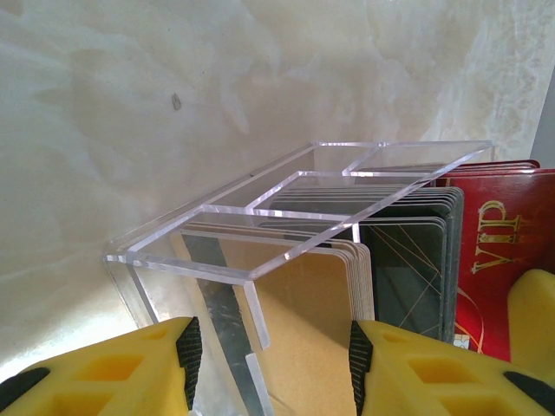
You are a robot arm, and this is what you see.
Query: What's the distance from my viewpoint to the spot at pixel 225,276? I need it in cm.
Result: Around 8.8 cm.
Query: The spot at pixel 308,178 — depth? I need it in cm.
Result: Around 12.6 cm.
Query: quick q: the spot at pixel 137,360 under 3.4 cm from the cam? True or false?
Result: False.
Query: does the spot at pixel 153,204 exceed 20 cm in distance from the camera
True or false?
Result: False.
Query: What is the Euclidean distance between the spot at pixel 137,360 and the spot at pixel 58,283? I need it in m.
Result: Around 0.040 m.
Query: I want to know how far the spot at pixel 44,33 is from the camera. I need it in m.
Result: Around 0.078 m.
